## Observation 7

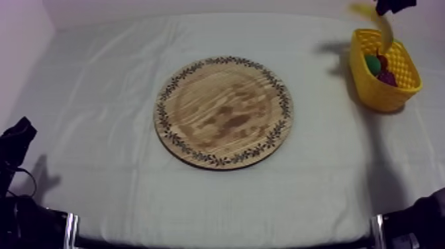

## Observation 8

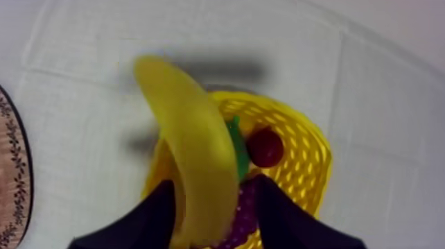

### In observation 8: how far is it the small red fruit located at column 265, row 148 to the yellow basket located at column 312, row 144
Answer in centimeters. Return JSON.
{"value_cm": 5.8}

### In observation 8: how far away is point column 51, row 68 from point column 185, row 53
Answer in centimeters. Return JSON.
{"value_cm": 18.8}

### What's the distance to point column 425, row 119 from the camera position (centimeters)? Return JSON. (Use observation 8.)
{"value_cm": 41.3}

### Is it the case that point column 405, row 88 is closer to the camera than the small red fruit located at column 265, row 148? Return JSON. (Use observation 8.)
{"value": false}

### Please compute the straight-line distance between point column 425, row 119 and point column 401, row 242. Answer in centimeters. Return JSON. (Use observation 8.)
{"value_cm": 24.2}

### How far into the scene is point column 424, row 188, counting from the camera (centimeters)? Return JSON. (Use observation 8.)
{"value_cm": 41.1}

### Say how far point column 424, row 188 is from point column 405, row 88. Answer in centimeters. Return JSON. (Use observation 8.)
{"value_cm": 20.1}

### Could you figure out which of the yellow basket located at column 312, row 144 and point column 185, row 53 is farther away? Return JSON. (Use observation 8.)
{"value": "point column 185, row 53"}

